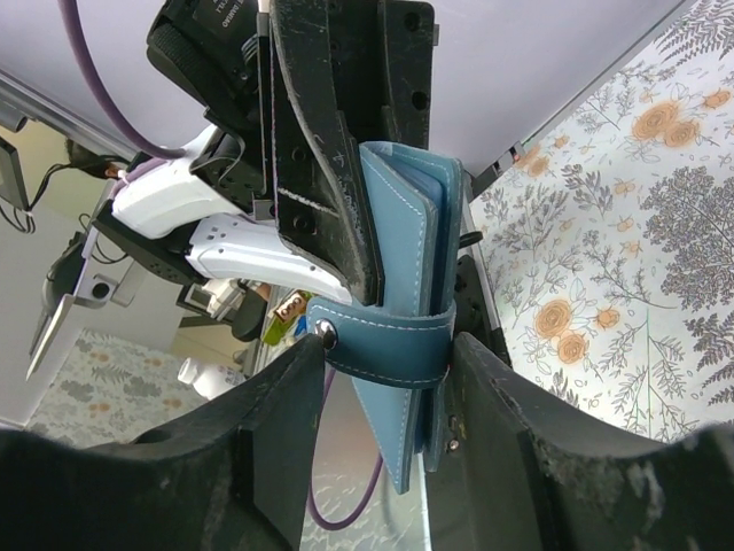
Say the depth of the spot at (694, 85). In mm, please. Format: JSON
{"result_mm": 452}
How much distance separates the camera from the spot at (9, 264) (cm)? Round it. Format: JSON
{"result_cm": 214}
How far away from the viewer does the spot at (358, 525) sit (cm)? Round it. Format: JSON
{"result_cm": 52}
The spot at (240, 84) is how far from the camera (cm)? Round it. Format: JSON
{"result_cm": 28}
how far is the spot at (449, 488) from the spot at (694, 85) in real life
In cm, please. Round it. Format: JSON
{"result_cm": 44}
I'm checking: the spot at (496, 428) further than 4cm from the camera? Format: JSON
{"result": true}
